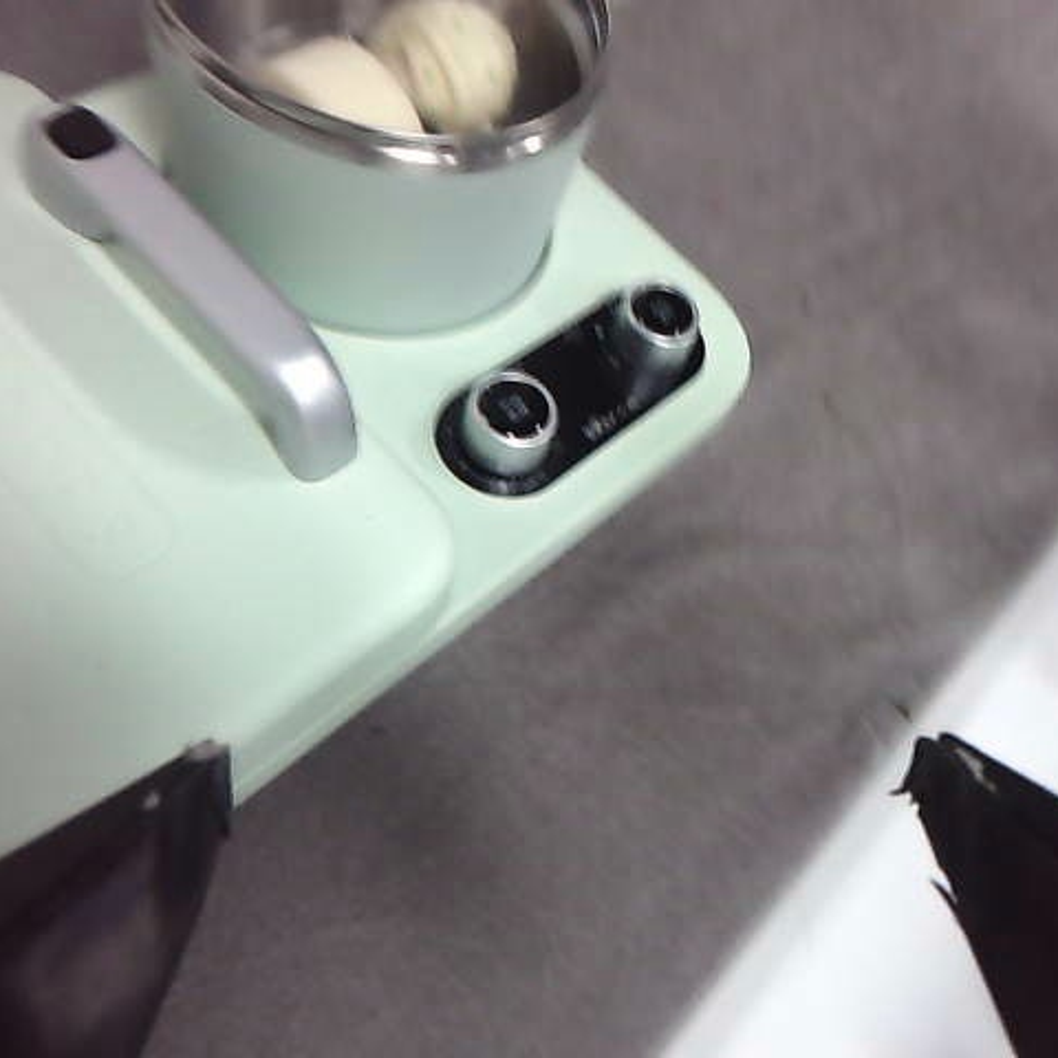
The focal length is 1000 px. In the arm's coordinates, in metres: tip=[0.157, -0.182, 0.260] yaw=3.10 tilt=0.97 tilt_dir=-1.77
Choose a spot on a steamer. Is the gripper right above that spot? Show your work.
Steamer: at (386, 221)
Where the gripper would land: (411, 1039)
Offset right in the picture ≈ -0.040 m
Offset up in the picture ≈ 0.223 m
Picture right, in the arm's axes = (cos(yaw), sin(yaw)) = (cos(3.10), sin(3.10)) = (-0.999, 0.042)
Picture up, in the arm's axes = (-sin(yaw), cos(yaw)) = (-0.042, -0.999)
Move = offset right × picture right + offset up × picture up = -0.040 × (-0.999, 0.042) + 0.223 × (-0.042, -0.999) = (0.031, -0.224) m
Target = tip + move = (0.157, -0.182) + (0.031, -0.224) = (0.188, -0.406) m
Distance to move = √(0.031² + (-0.224)²) = 0.226 m
Lined up (within 0.02 m)? 0.226 ≥ 0.02, so no
